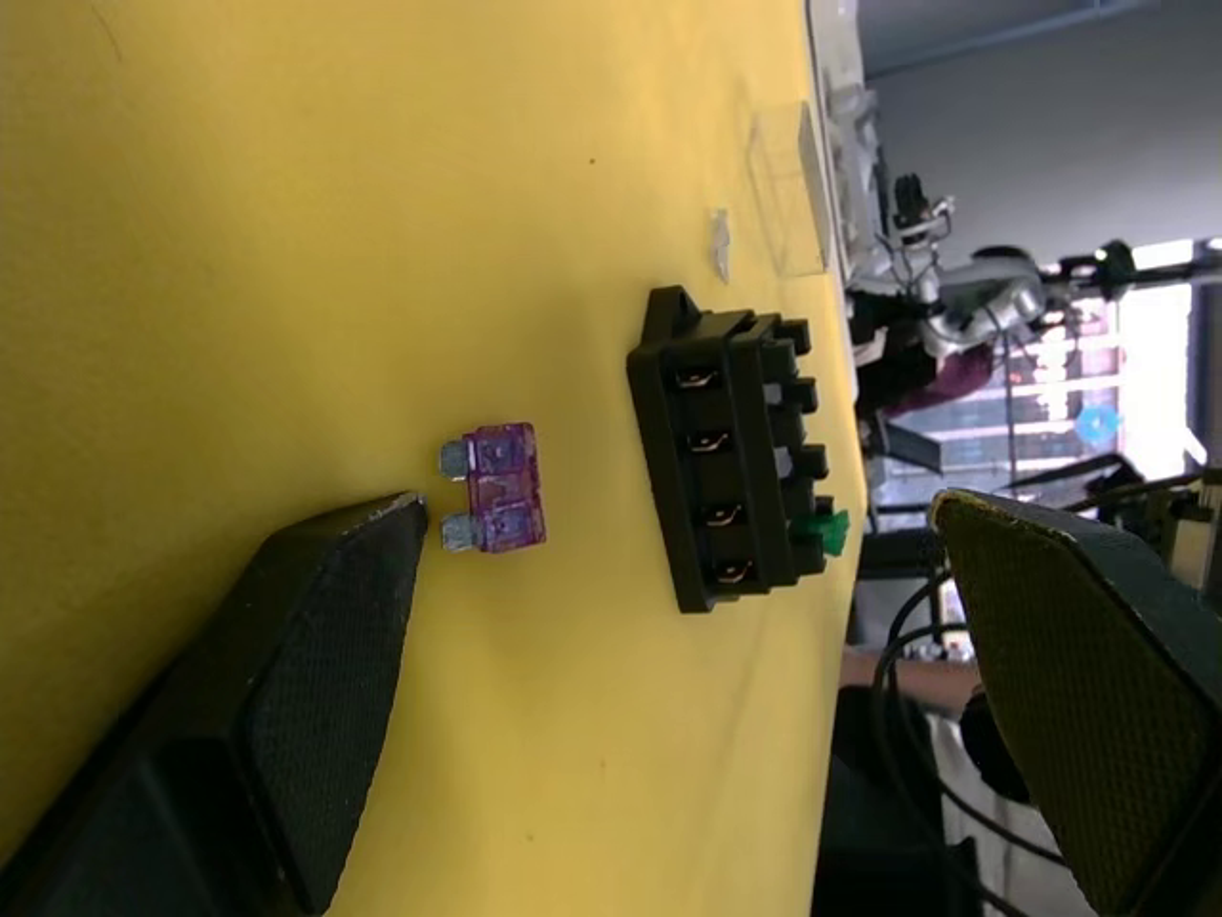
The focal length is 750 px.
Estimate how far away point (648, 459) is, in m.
0.168
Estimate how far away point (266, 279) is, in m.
0.081
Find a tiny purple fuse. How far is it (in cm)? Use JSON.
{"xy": [493, 459], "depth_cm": 10.5}
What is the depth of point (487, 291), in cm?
11.8
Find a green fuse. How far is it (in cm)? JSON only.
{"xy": [829, 526], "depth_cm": 17.8}
